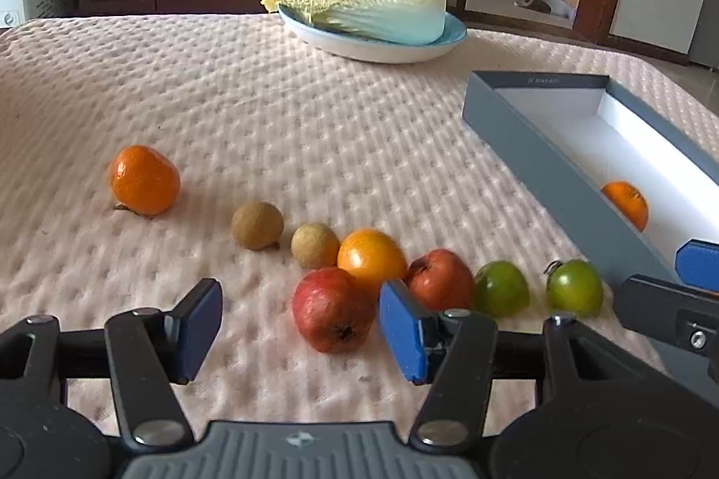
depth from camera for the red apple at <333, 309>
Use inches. 7.2 inches
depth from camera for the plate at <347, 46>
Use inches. 16.8 inches
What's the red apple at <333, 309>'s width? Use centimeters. 3.1 centimeters
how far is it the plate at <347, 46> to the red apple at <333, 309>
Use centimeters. 30.0 centimeters
